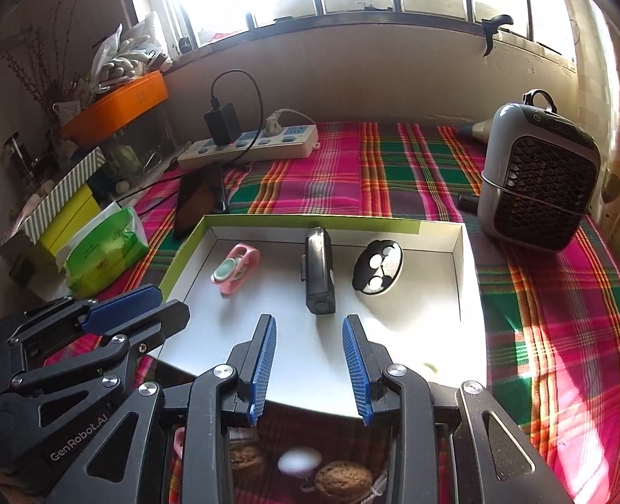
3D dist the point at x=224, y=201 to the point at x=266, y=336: 9.4 in.
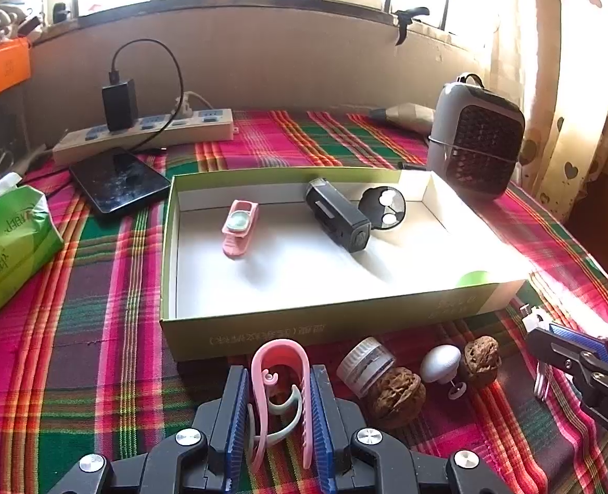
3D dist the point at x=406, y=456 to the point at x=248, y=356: 4.5 in.
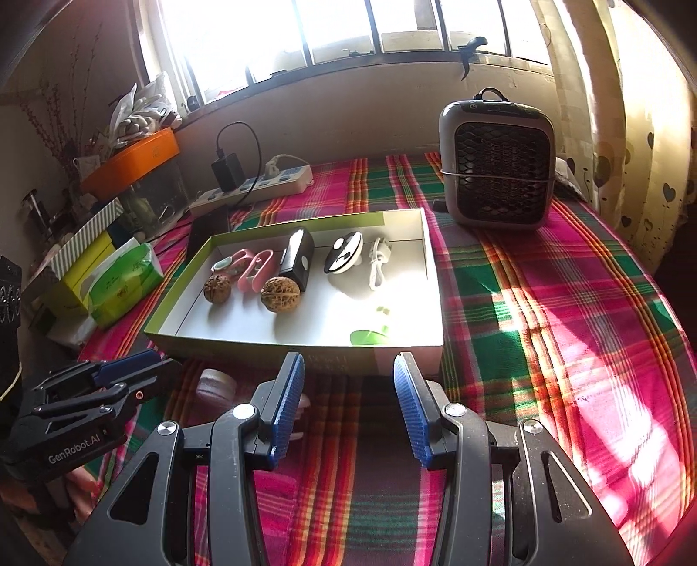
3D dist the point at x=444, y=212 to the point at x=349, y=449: 10.6 in.
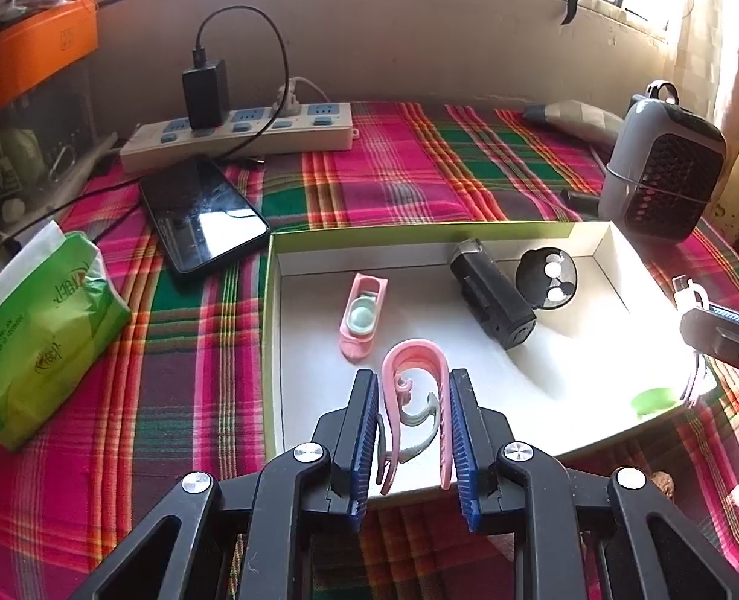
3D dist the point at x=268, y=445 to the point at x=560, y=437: 5.6 in.
